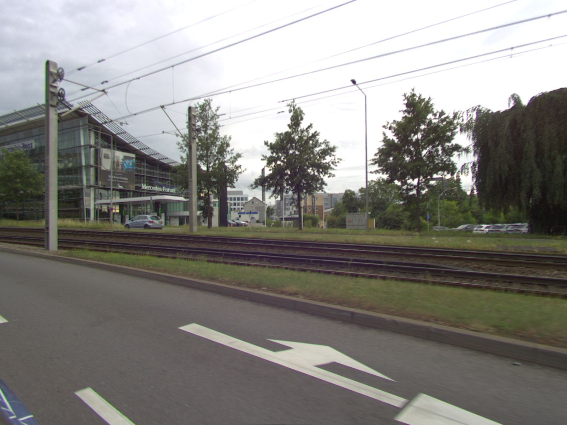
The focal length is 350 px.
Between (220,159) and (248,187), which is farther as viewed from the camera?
(220,159)

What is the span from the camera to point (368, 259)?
1077cm

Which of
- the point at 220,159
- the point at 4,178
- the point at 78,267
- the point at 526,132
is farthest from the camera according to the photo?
the point at 4,178

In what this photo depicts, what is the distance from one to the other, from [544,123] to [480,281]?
21227 mm

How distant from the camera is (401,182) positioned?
27.0 m

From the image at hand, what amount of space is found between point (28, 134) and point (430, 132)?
7928cm

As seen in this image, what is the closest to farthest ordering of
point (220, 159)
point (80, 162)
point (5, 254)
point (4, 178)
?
point (5, 254) < point (220, 159) < point (4, 178) < point (80, 162)

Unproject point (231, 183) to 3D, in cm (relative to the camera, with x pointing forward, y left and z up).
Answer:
(3680, 545, 292)

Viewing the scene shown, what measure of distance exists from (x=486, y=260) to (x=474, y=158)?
2045 centimetres

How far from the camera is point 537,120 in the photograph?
77.8 ft

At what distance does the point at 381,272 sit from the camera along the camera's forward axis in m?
9.55

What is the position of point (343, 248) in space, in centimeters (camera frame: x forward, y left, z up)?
(1388, -233, -135)

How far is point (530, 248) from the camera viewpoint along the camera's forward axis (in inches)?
458

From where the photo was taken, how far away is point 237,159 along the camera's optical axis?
36.9 metres

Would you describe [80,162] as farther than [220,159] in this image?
Yes

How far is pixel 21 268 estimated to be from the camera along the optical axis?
1010 centimetres

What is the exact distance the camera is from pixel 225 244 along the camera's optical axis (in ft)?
50.4

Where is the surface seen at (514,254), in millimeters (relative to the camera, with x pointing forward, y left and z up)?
(10724, -6906, -1232)

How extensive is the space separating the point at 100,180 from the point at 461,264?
7023 centimetres

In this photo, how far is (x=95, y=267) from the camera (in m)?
9.92

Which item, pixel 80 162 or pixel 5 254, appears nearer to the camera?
pixel 5 254

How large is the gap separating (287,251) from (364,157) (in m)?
17.7

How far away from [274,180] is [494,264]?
2199 cm
